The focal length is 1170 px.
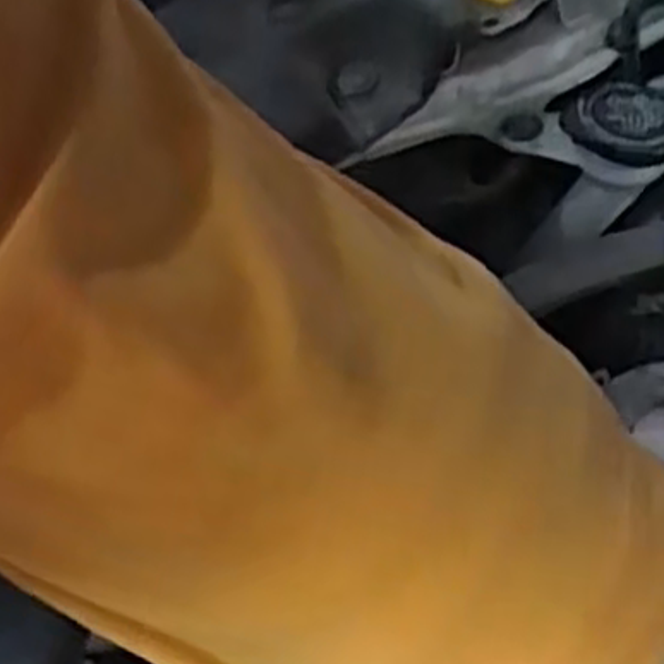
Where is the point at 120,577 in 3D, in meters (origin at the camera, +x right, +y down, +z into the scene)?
(-0.036, 0.042, 0.212)

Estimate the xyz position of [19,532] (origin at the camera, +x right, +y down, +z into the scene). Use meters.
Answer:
(-0.057, 0.036, 0.224)

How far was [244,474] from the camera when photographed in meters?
0.188

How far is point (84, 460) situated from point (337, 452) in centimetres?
4.0

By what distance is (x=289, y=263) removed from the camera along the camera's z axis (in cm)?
19.2

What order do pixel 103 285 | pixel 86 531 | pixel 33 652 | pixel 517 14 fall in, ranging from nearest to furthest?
pixel 103 285, pixel 86 531, pixel 33 652, pixel 517 14

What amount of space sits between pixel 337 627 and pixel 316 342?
0.047m

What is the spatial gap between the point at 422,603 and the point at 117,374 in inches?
2.38

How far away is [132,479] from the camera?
190 millimetres

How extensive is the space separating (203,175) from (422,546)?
68 mm

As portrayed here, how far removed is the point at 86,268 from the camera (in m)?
0.179

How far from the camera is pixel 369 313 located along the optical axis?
196mm

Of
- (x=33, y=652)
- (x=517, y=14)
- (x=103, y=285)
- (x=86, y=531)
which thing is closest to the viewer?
(x=103, y=285)

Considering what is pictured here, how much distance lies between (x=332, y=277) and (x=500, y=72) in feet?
1.215

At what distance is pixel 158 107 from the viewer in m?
0.190

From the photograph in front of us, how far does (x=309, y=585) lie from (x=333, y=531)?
11 millimetres

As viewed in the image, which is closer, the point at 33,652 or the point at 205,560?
the point at 205,560

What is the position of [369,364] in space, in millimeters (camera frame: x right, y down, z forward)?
(6, 5, 192)

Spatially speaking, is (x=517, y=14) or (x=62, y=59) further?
(x=517, y=14)

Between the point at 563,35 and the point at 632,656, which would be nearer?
the point at 632,656

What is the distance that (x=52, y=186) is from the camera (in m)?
0.178

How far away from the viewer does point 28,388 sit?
0.606ft

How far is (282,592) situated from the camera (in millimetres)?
194
